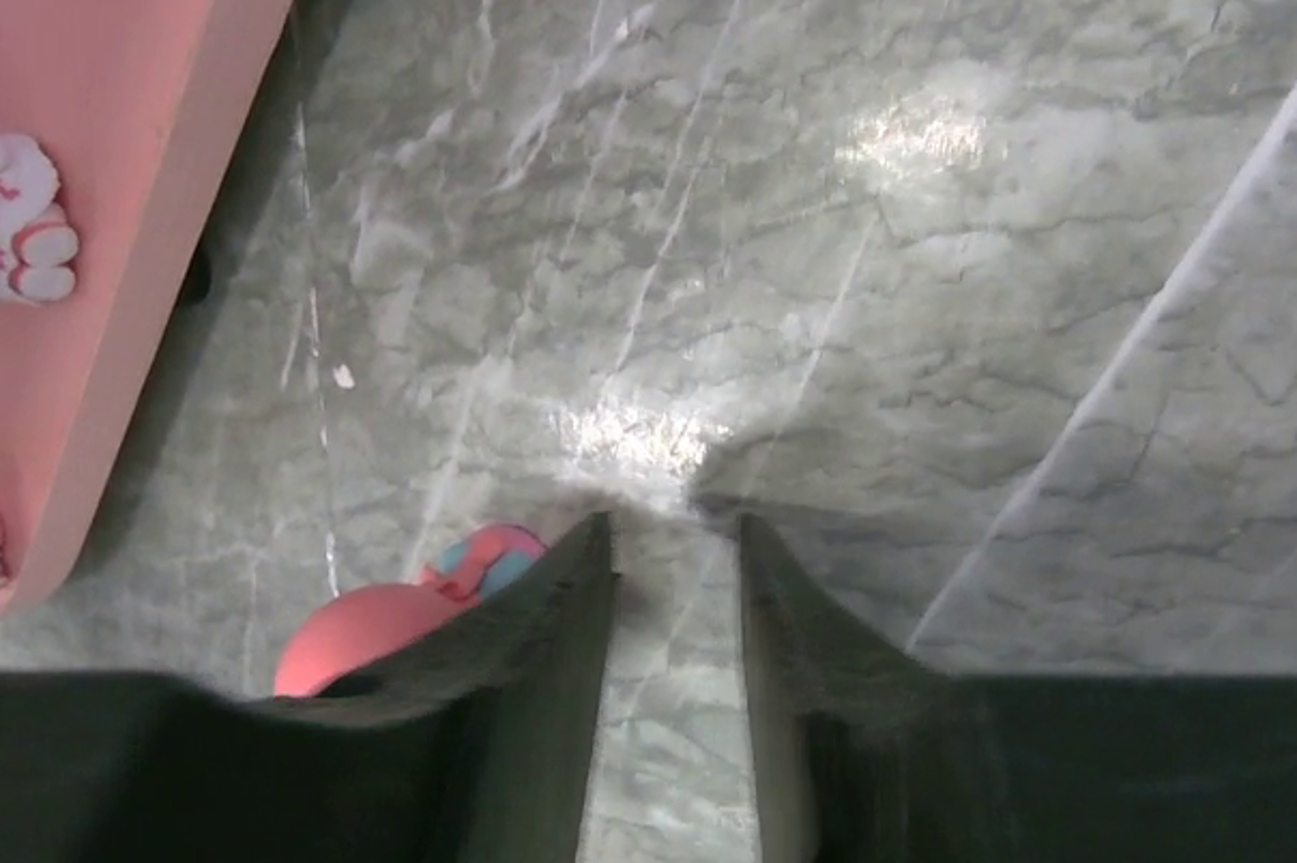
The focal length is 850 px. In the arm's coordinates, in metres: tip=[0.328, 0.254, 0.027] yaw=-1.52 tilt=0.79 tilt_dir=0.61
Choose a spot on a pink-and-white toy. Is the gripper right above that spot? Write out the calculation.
Pink-and-white toy: pixel (39, 243)
Spot straight below the gripper: (711, 513)
Offset right in the image ≈ -0.139 m
Offset up in the image ≈ 0.050 m
Image right, in the arm's axes = (cos(yaw), sin(yaw)) = (cos(-1.52), sin(-1.52)) = (0.051, -0.999)
Image up, in the arm's axes = (-sin(yaw), cos(yaw)) = (0.999, 0.051)
Move = offset right × image right + offset up × image up = -0.139 × (0.051, -0.999) + 0.050 × (0.999, 0.051) = (0.043, 0.141) m
New position = tip + move = (0.328, 0.254) + (0.043, 0.141) = (0.371, 0.395) m
Length of the move = √(0.043² + 0.141²) = 0.147 m
Lined up (within 0.02 m)? 0.147 ≥ 0.02, so no
